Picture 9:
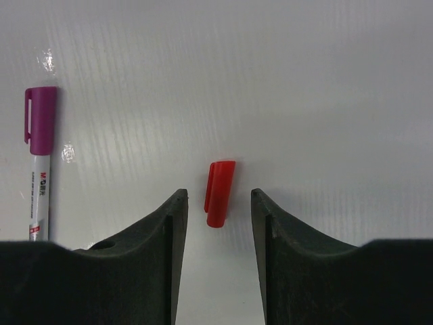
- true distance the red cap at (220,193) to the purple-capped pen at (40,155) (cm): 11.3
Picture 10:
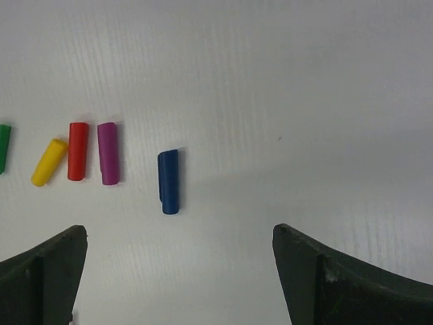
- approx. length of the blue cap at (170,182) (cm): 4.1
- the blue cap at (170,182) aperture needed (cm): 1.4
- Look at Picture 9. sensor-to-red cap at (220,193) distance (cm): 15.7
